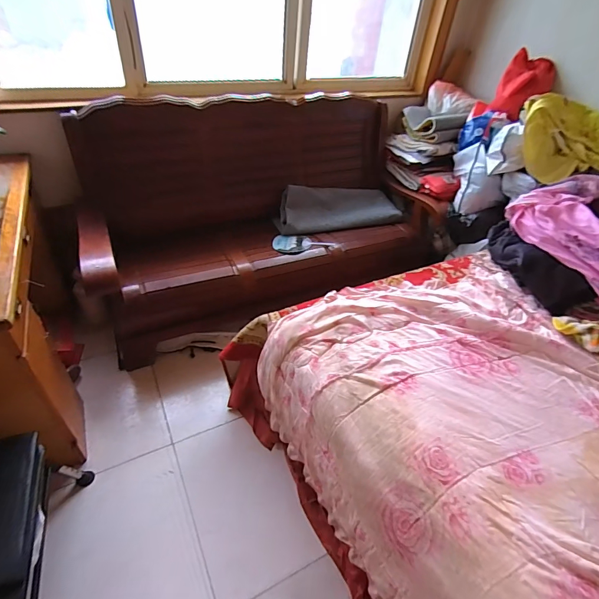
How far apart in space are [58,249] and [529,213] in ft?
6.208

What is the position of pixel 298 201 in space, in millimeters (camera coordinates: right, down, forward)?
(-4, -492, 1859)

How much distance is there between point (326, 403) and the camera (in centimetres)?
105.2

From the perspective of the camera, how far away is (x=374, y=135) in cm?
198.0

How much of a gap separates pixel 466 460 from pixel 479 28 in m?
2.036

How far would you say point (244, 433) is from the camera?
4.578 ft

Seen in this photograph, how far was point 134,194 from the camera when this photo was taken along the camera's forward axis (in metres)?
1.470

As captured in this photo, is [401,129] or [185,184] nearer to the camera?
[185,184]

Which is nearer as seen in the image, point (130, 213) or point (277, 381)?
point (277, 381)

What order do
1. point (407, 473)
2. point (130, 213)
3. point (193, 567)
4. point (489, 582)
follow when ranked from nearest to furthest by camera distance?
point (489, 582), point (407, 473), point (193, 567), point (130, 213)

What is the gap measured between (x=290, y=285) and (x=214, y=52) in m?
1.102

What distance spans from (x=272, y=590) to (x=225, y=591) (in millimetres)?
138

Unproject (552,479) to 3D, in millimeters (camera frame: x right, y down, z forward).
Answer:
(630, 446, 917)

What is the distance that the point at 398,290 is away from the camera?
1.375m

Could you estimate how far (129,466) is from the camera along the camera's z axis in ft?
4.181

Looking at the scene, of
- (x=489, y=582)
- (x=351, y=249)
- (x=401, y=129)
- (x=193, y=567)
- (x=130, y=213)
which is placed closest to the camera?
(x=489, y=582)

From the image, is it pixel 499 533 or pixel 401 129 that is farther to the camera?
pixel 401 129

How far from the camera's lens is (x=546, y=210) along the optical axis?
1.393 meters

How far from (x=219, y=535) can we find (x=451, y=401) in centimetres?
84.2

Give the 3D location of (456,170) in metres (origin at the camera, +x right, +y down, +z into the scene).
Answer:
(0.782, -0.647, 1.842)

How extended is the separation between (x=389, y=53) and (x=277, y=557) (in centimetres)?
271.9

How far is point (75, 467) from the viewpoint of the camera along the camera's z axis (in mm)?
1207

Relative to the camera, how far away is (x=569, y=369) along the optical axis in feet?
3.787
